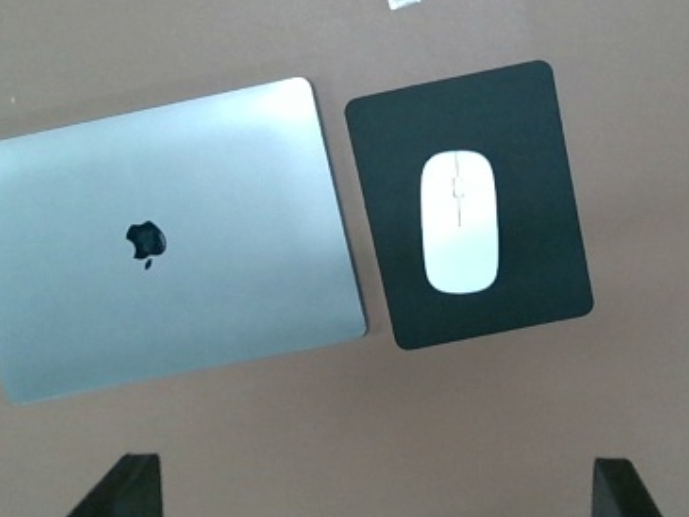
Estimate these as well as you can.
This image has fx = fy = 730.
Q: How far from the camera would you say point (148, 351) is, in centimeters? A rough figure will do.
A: 62
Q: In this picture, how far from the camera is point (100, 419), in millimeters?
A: 647
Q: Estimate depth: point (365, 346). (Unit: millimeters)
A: 605
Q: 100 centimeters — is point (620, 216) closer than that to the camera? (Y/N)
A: Y
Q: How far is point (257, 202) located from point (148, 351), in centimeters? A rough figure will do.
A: 16
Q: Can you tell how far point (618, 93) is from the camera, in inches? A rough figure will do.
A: 21
